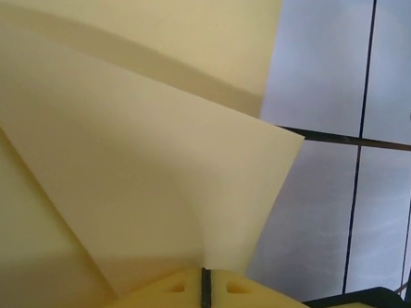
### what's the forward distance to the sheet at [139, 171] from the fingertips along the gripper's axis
0.2 in.

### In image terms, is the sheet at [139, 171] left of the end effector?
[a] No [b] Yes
b

